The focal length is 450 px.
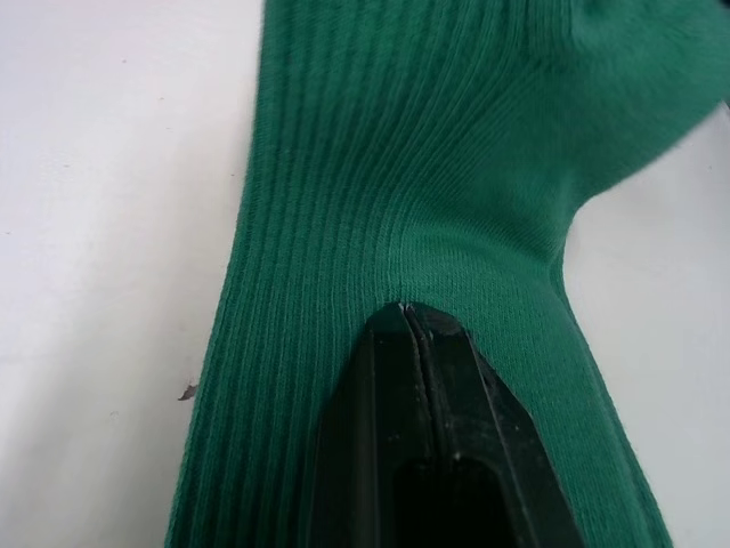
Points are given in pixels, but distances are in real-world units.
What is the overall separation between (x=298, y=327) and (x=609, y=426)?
7.0 cm

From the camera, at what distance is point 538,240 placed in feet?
0.37

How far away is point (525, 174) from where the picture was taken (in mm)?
107

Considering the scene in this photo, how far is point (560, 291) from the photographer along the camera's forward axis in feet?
0.39

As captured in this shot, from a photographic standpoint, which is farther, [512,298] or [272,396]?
[512,298]

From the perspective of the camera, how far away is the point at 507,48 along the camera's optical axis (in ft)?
0.29

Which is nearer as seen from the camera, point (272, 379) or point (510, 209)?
point (272, 379)

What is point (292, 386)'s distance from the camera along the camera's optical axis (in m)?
0.08

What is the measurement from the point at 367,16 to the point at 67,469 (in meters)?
0.10

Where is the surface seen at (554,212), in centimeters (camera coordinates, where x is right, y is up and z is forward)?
(4.8, 1.5, 11.3)

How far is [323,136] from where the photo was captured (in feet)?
0.30

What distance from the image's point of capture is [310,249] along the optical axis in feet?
0.31

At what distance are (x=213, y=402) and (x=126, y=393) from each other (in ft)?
0.08

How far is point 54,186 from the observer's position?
0.354ft

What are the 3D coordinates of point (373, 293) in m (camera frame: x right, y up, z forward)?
(0.002, -0.004, 0.097)

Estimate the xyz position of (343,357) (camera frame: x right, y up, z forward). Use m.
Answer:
(-0.004, -0.016, 0.086)

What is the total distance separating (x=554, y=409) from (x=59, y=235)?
0.385 ft

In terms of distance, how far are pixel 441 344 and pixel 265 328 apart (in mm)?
34

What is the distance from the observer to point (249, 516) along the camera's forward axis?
0.07 meters
